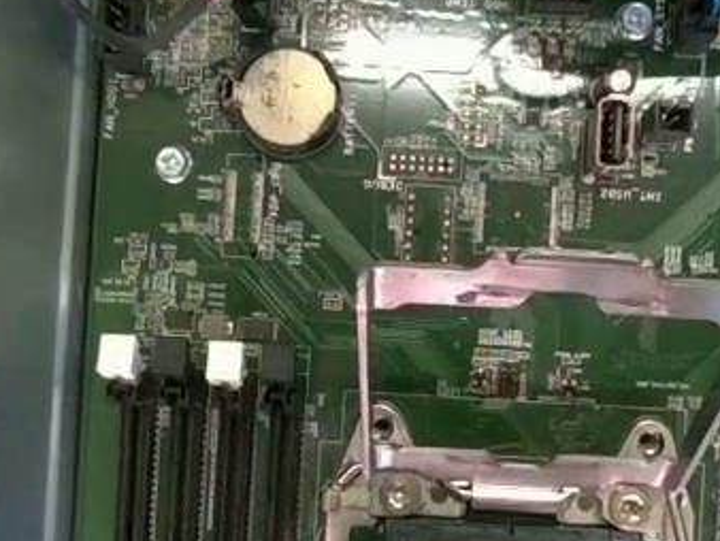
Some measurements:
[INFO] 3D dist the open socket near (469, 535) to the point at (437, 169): 7.5 cm
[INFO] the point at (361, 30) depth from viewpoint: 18.1 cm
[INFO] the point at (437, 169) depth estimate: 17.7 cm
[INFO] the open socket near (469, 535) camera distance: 15.8 cm
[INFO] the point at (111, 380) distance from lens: 16.5 cm
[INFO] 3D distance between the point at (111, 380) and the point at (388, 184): 6.8 cm
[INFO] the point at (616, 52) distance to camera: 17.7 cm
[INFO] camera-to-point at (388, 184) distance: 17.8 cm
